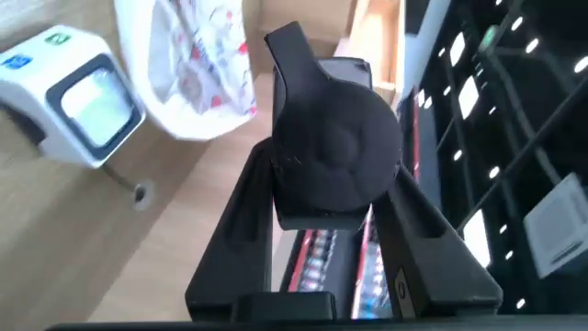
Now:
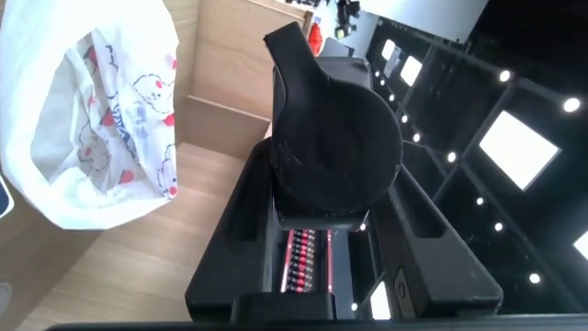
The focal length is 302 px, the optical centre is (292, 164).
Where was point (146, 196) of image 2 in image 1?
[233, 115]
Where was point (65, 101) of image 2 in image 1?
[162, 41]
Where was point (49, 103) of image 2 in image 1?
[152, 43]
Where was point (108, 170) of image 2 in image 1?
[202, 96]
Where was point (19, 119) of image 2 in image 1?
[137, 53]
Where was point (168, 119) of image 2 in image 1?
[242, 47]
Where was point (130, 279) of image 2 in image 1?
[229, 184]
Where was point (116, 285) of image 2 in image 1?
[220, 187]
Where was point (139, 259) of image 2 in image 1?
[234, 169]
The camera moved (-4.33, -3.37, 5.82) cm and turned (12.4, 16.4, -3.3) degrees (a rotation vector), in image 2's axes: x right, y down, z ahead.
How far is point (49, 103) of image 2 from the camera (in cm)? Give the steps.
In image 1: (152, 43)
Lens distortion: small
Corrected for the turn = (152, 43) rotated by (-12.4, -16.4, 3.3) degrees = (50, 87)
Shift in y = 87 - 103 = -16 px
Pixels from centre = 87 - 164 = -77 px
Depth = (focal length * move down - pixels from centre * move ahead) / shift = (302 * (-3.37) - (-77) * 5.82) / (-16) = (-1017.74 - (-448.14)) / (-16) = -569.6 / (-16) = 35.6 cm
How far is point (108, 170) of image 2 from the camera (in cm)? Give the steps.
In image 1: (202, 96)
Lens distortion: small
Corrected for the turn = (202, 96) rotated by (-12.4, -16.4, 3.3) degrees = (103, 150)
Shift in y = 150 - 170 = -20 px
Pixels from centre = 150 - 164 = -14 px
Depth = (focal length * move down - pixels from centre * move ahead) / shift = (302 * (-3.37) - (-14) * 5.82) / (-20) = (-1017.74 - (-81.48)) / (-20) = -936.26 / (-20) = 46.8 cm
